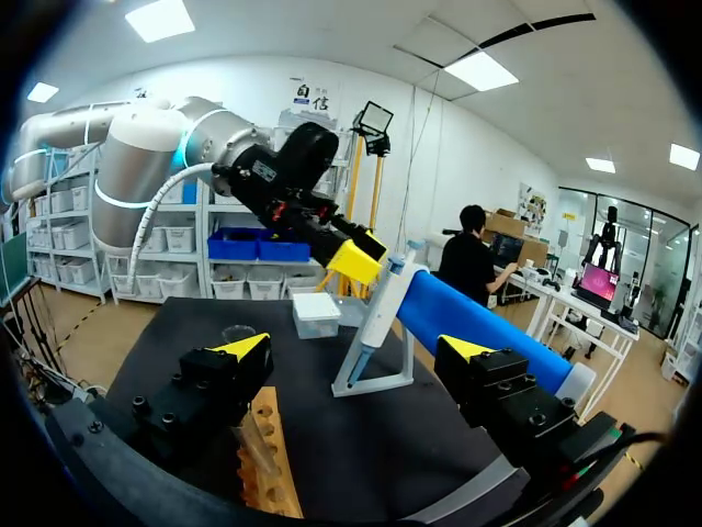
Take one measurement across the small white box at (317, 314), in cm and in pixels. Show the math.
True span ≈ 11.6 cm
Edge pixels: (293, 316), (340, 313)
Span in pixels = √((340 − 293)² + (316 − 313)²) = 47 px
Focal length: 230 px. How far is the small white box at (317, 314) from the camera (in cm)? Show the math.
Depth = focal length × true span / span in pixels = 230 × 11.6 / 47 = 56.8 cm
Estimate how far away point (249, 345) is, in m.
0.086
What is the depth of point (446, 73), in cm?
174.2
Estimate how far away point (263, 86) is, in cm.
175.3
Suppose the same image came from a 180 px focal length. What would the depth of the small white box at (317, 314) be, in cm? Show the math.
Depth = focal length × true span / span in pixels = 180 × 11.6 / 47 = 44.4 cm
